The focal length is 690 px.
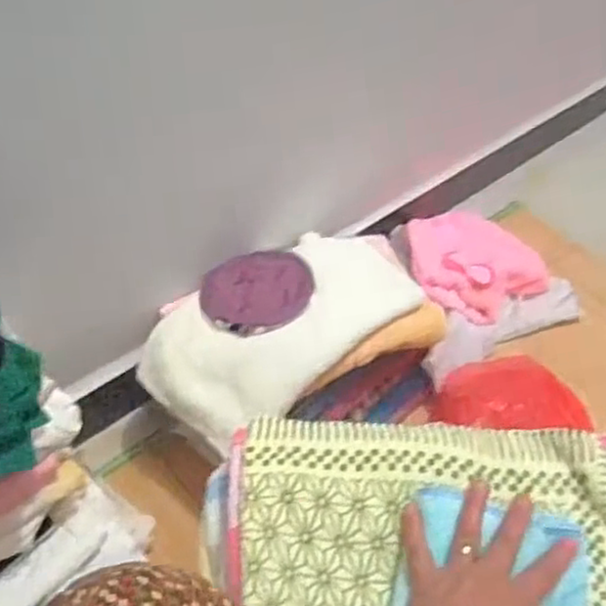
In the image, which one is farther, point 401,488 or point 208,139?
point 208,139

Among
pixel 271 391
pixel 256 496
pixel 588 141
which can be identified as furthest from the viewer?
pixel 588 141

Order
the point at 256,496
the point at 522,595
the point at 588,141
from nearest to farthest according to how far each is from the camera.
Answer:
1. the point at 522,595
2. the point at 256,496
3. the point at 588,141

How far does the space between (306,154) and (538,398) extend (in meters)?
0.45

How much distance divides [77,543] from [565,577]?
1.431ft

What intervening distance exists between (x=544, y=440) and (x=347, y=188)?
57.8cm

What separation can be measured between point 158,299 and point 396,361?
0.33 m

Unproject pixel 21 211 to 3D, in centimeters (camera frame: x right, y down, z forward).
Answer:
(-33.3, -10.8, 80.3)

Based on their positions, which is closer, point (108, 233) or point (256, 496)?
point (256, 496)

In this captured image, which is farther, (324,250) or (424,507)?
(324,250)

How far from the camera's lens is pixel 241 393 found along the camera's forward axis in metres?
0.77

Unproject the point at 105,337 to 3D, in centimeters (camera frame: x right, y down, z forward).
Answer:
(-24.8, 4.3, 85.8)

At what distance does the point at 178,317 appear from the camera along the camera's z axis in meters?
0.81

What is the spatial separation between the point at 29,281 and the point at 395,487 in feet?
1.66

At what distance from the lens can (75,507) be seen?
2.288 ft

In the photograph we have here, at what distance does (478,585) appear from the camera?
0.48m

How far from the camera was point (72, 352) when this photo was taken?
0.83 metres

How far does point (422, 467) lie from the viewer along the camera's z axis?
0.56m

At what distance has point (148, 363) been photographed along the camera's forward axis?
0.80m

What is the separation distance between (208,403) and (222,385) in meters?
0.03

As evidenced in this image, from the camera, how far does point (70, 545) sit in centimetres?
66.2

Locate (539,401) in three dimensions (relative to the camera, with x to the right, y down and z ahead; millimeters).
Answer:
(285, 118, 851)

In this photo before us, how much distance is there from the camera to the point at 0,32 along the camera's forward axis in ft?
2.48
